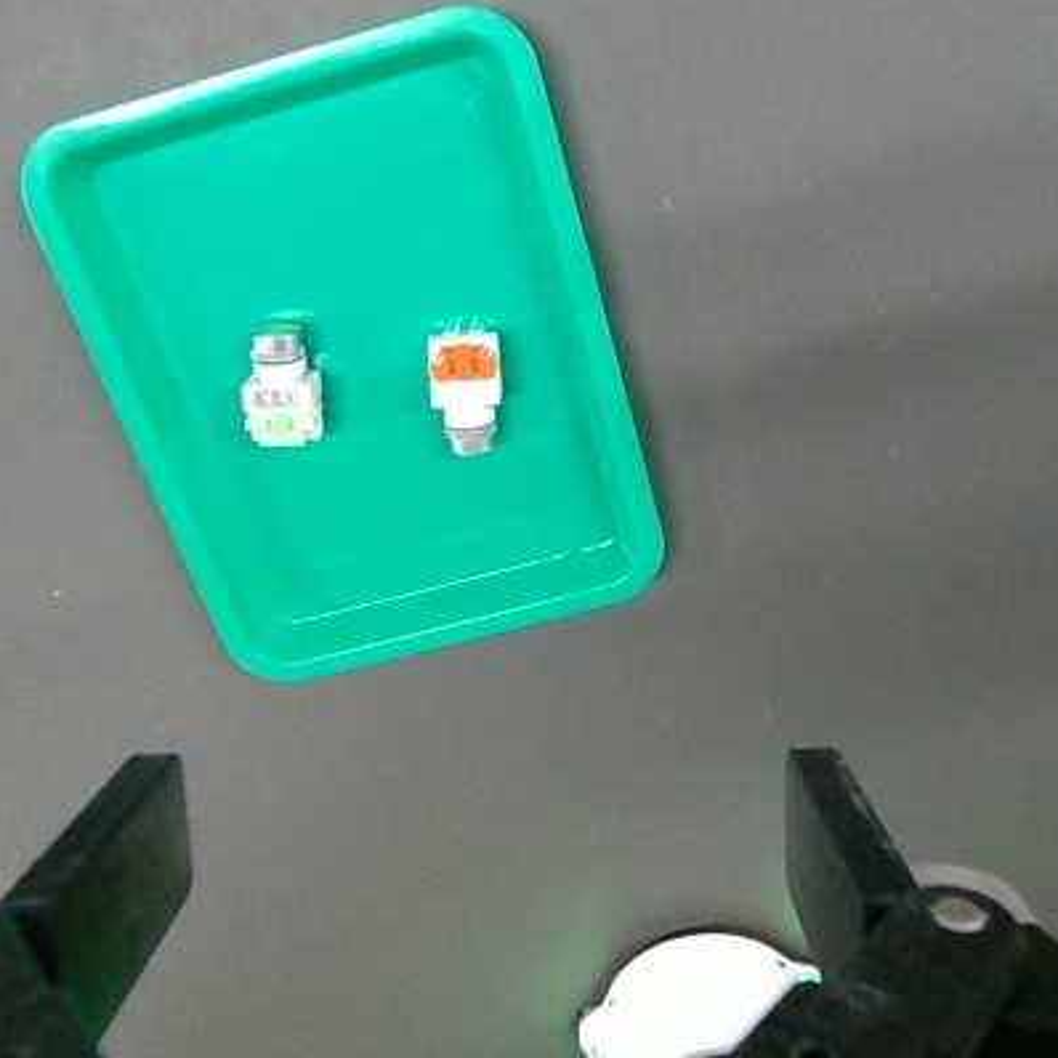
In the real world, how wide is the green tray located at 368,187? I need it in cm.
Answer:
26.3
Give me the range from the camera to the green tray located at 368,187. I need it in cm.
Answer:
53.7
